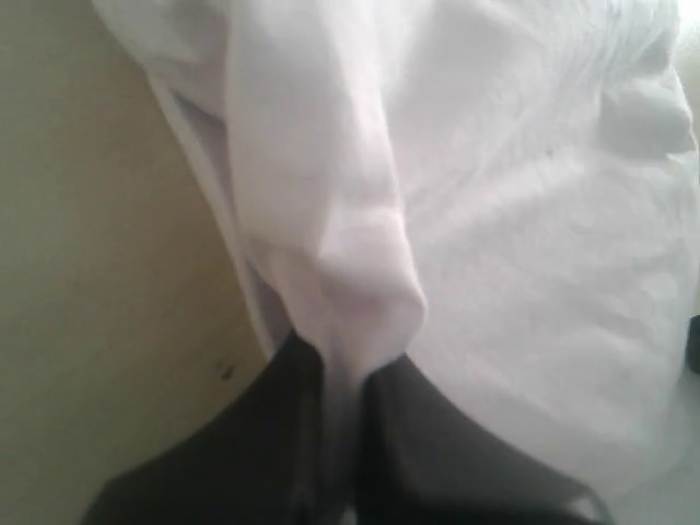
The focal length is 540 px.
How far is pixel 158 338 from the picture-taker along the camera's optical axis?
4.68 inches

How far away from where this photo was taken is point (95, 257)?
0.367ft

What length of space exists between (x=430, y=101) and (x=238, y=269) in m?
0.083

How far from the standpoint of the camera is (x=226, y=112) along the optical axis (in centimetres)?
13.0

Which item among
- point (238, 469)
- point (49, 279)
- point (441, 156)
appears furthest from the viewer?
point (441, 156)

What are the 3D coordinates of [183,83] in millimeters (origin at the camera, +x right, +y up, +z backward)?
(-38, 36, -125)

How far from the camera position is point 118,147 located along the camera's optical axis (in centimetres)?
11.6

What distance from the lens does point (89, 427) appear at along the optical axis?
0.357 ft

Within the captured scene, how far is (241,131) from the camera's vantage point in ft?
0.437

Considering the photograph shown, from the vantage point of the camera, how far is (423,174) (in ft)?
0.549

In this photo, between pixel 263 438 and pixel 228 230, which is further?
pixel 228 230

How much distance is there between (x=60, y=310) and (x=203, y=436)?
0.168 feet

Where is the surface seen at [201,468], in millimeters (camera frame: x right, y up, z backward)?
(-17, -27, -65)

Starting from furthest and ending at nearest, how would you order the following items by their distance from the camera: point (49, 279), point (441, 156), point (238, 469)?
point (441, 156) → point (49, 279) → point (238, 469)

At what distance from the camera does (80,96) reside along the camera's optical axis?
112mm

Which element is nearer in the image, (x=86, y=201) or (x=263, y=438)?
(x=263, y=438)

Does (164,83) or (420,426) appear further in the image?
(164,83)

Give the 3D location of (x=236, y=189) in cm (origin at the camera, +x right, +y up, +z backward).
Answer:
(-2.7, 1.2, -13.1)

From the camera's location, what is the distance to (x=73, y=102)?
11.2 centimetres

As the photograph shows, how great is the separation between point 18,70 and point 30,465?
0.247 ft

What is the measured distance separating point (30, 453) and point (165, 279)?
0.135ft

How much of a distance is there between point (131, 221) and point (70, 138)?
0.067ft

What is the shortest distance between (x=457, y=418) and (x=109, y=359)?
0.238ft
